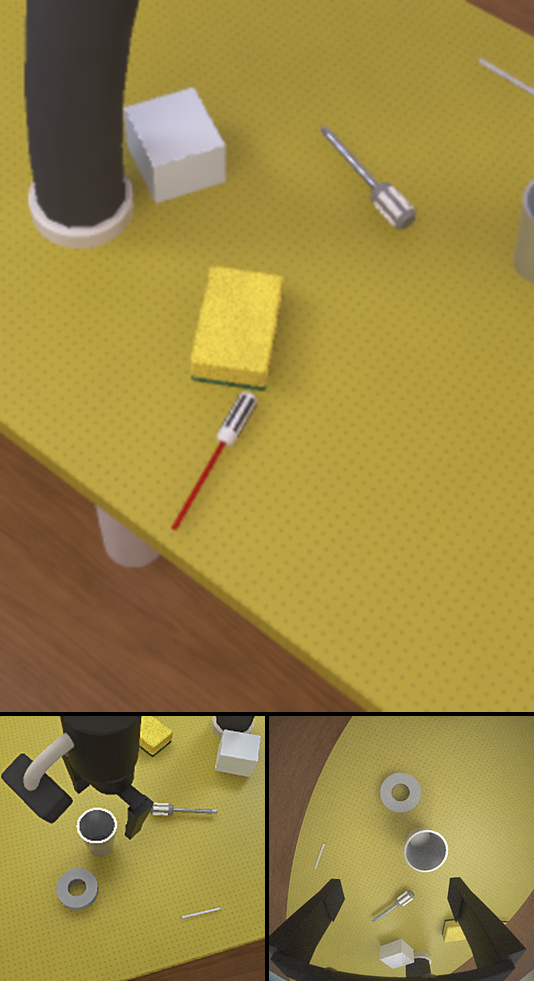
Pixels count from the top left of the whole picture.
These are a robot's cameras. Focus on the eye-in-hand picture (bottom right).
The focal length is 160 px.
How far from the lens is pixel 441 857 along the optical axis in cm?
24.7

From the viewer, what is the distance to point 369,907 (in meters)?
0.362

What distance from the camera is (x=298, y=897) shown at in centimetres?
35.7

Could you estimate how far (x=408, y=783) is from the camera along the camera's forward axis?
0.853ft

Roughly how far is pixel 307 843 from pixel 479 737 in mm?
432

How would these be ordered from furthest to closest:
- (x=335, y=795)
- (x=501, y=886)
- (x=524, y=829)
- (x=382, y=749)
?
(x=501, y=886) → (x=524, y=829) → (x=335, y=795) → (x=382, y=749)

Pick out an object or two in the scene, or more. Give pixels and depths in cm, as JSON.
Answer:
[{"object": "cup", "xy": [425, 849], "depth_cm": 30.2}, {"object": "sponge", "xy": [452, 931], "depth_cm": 35.2}, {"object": "screwdriver", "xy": [398, 902], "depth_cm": 33.2}, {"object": "box", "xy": [396, 954], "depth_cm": 35.3}]

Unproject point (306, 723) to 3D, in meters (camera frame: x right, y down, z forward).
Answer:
(-0.737, -0.974, 0.810)

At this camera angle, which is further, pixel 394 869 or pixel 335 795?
pixel 394 869

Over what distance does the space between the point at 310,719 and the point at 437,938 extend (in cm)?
154.9

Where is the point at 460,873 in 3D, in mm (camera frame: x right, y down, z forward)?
(131, 57, 336)

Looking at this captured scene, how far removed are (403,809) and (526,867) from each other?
363 mm

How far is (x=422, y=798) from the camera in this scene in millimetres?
287

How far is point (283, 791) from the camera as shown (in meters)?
0.975

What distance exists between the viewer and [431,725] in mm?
240

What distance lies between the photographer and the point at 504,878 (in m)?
0.343

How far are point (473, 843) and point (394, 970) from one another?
510 mm
